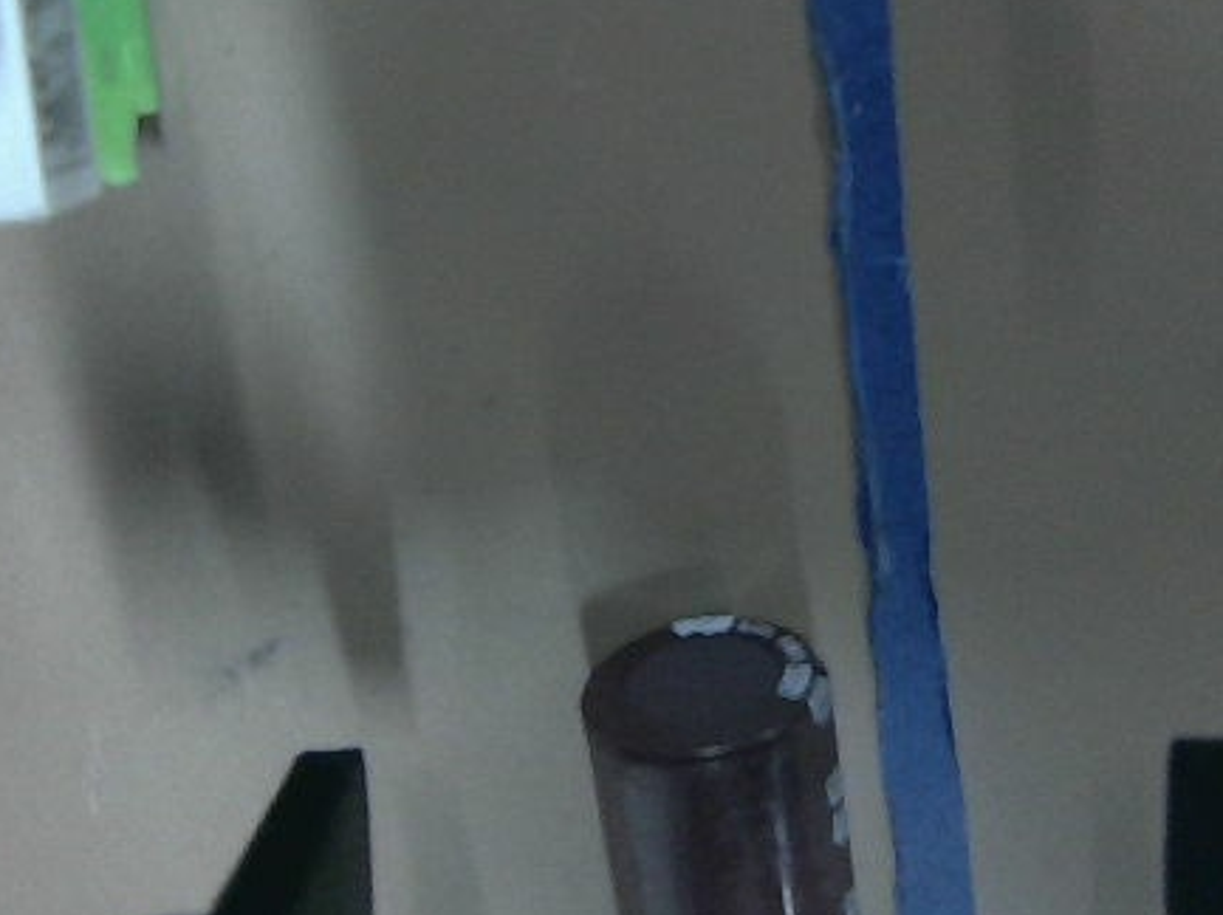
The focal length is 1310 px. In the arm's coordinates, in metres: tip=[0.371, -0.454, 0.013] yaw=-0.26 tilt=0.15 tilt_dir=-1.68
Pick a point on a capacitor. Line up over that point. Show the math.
Capacitor: pixel (713, 710)
Going straight down, the gripper lands at: (755, 773)
Error right in the picture ≈ -0.006 m
Error up in the picture ≈ 0.013 m
Picture right, in the arm's axes = (cos(yaw), sin(yaw)) = (cos(-0.26), sin(-0.26)) = (0.966, -0.257)
Picture up, in the arm's axes = (-sin(yaw), cos(yaw)) = (0.257, 0.966)
Move = error right · picture right + error up · picture up = -0.006 · (0.966, -0.257) + 0.013 · (0.257, 0.966) = (-0.002, 0.014) m
Target = tip + move = (0.371, -0.454) + (-0.002, 0.014) = (0.369, -0.440) m
Distance to move = √((-0.002)² + 0.014²) = 0.014 m
Lined up to begin with (within 0.02 m)? 0.014 < 0.02, so yes
